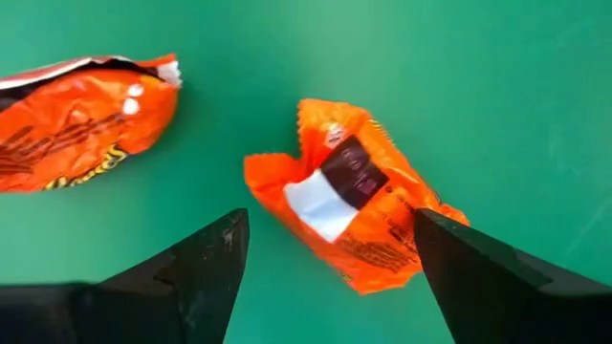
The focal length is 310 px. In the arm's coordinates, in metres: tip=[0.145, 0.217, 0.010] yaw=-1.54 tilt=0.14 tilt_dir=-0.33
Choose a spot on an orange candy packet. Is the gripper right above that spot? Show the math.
Orange candy packet: at (354, 195)
Going straight down, the gripper lands at: (334, 223)
Error right in the image ≈ 0.005 m
Error up in the image ≈ 0.012 m
Image right, in the arm's axes = (cos(yaw), sin(yaw)) = (cos(-1.54), sin(-1.54)) = (0.031, -1.000)
Image up, in the arm's axes = (-sin(yaw), cos(yaw)) = (1.000, 0.031)
Move = error right · image right + error up · image up = 0.005 · (0.031, -1.000) + 0.012 · (1.000, 0.031) = (0.012, -0.005) m
Goal = tip + move = (0.145, 0.217) + (0.012, -0.005) = (0.157, 0.212) m
Distance to move = √(0.012² + (-0.005)²) = 0.013 m
Lined up (within 0.02 m)? 0.013 < 0.02, so yes
